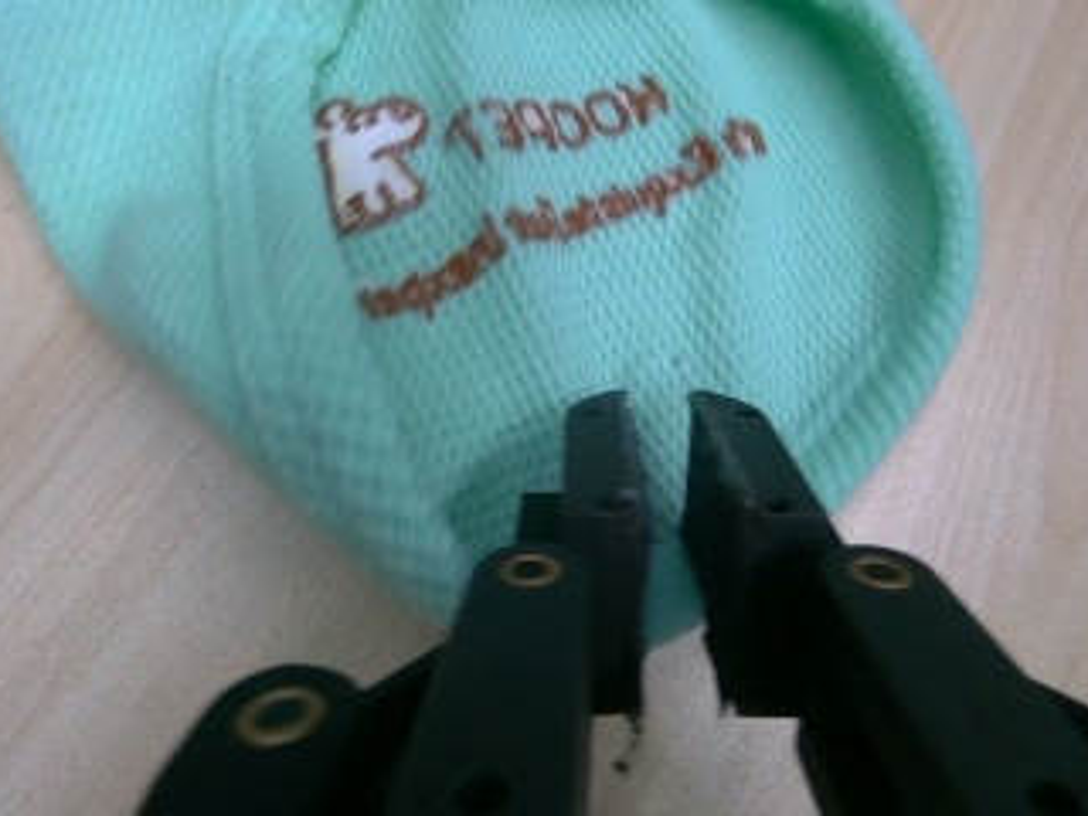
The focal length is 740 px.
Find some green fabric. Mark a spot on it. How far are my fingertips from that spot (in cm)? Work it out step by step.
Where the fingertips would meet: pixel (658, 457), depth ≈ 11.4 cm
Green fabric: pixel (756, 277), depth ≈ 11.2 cm
Ahead = object depth − fingertip depth = 11.2 − 11.4 = -0.2 cm
Right of the fingertips ≈ 1.5 cm
Down from the fingertips ≈ -2.7 cm
Straight-line distance = √(ahead² + right² + down²) = √((-0.2)² + 1.5² + (-2.7)²) = 3.1 cm
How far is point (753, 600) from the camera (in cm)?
7.3
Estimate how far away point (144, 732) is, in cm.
9.5
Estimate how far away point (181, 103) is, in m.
0.103
